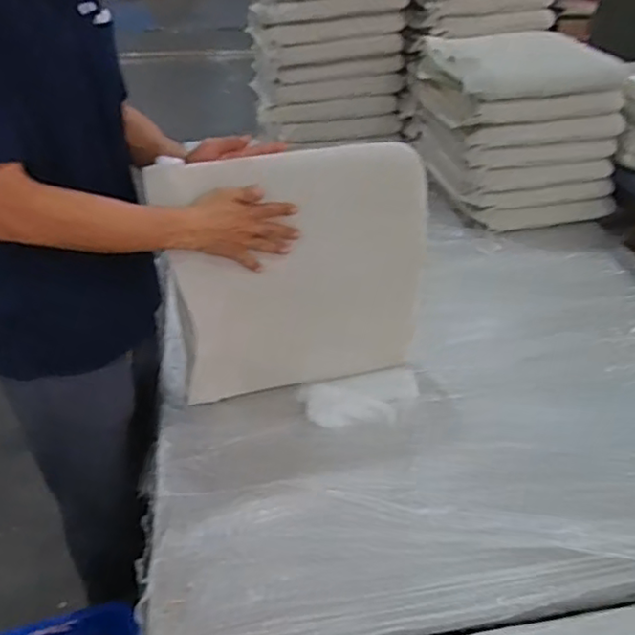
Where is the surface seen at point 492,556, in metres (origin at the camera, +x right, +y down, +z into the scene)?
(0.239, 0.327, 0.848)

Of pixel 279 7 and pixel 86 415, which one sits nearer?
pixel 86 415

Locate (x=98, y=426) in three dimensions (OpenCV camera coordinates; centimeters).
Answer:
(-38.6, 19.3, 109.5)

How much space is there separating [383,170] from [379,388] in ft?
1.290

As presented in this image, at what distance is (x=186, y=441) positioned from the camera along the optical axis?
3.499ft

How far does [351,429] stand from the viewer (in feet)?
3.530

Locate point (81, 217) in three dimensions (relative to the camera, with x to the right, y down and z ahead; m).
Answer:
(-0.317, -0.134, 0.845)

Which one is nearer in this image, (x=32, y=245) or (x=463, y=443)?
(x=32, y=245)

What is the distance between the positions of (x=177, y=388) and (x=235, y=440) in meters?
0.191

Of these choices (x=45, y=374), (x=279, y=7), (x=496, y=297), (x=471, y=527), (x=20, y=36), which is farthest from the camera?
(x=279, y=7)

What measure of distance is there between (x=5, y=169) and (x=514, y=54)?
3.953 feet

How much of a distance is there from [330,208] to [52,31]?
0.464 m

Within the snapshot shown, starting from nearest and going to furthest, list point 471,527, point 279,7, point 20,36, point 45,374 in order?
point 20,36 < point 471,527 < point 45,374 < point 279,7

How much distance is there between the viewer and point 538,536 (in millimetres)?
877

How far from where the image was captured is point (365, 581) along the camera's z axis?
2.651 feet

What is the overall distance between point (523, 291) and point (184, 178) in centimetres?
84.7

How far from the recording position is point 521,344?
51.58 inches

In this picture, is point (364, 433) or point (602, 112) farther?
point (602, 112)

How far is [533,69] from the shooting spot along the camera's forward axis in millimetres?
1504

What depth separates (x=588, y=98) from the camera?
5.095 ft

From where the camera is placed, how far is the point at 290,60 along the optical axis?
1.875 m

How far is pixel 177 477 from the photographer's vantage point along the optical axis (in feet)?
3.282

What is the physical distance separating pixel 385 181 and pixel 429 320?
431 mm
